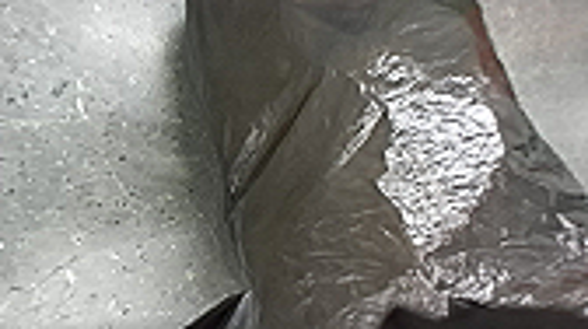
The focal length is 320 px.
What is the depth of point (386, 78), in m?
0.164
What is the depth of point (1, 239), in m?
0.245
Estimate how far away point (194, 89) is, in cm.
31.3
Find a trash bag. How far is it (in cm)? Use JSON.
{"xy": [407, 204], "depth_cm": 15.5}
